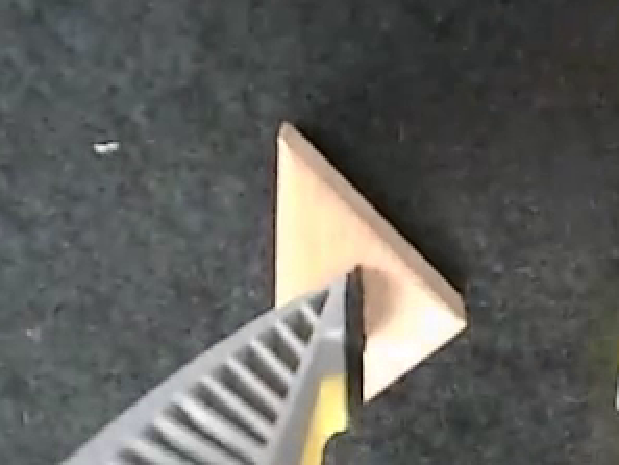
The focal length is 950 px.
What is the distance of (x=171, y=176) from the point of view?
0.407ft

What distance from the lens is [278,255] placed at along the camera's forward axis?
126 millimetres

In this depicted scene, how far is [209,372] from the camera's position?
0.106 m

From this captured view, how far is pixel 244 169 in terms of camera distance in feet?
0.403

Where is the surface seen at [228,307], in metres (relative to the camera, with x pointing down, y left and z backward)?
(0.010, 0.011, -0.132)

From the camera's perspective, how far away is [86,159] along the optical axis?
124 mm

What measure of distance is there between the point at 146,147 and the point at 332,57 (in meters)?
0.027

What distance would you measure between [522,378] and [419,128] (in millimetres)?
40

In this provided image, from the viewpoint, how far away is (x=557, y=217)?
0.398 feet

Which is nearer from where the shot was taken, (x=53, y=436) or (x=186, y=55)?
(x=186, y=55)

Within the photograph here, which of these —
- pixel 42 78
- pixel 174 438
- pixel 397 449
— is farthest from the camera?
pixel 397 449

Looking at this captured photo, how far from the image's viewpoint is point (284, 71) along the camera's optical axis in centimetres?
11.6

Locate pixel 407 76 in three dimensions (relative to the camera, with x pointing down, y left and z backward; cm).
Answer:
(-1.9, -1.2, -11.5)

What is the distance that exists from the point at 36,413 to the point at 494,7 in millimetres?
87

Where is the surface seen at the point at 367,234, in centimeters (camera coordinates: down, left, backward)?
(0.0, -0.7, -12.0)

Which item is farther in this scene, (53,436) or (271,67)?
(53,436)

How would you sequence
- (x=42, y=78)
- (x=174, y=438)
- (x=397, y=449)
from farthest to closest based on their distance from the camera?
1. (x=397, y=449)
2. (x=42, y=78)
3. (x=174, y=438)

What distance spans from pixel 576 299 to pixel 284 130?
4.6 cm

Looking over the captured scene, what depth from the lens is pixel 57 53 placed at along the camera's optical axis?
4.65 inches

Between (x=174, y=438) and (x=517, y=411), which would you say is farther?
(x=517, y=411)

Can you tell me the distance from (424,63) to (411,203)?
0.062ft

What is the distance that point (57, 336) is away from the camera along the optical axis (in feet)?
0.451

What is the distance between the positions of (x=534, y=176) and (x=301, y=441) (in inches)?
1.75
